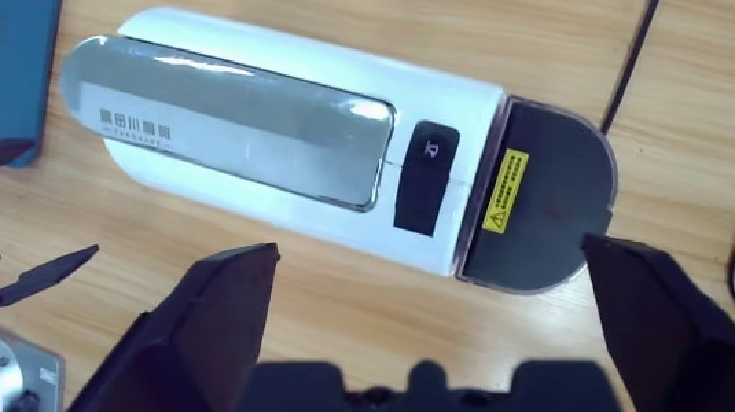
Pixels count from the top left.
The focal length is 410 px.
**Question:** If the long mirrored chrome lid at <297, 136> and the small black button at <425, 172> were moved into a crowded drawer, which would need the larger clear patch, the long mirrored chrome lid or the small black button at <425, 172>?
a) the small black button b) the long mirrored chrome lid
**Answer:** b)

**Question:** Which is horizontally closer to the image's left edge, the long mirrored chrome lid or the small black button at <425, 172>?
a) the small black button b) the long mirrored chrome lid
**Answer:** b)

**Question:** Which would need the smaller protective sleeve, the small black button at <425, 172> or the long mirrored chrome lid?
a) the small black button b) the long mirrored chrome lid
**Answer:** a)

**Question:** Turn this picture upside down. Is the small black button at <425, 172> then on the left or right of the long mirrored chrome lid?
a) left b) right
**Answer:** a)

